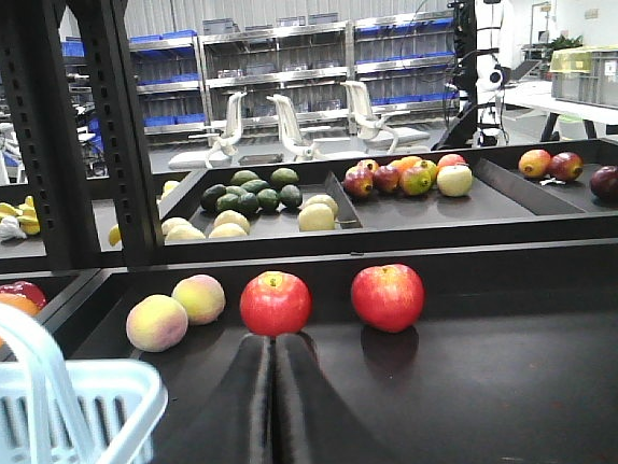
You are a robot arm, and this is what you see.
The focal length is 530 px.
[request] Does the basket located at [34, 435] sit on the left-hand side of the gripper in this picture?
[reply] Yes
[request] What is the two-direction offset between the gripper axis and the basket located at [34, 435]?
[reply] Move 11.4 centimetres left and 11.3 centimetres down.
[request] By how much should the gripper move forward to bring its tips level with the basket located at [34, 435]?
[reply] 11.3 centimetres ahead.
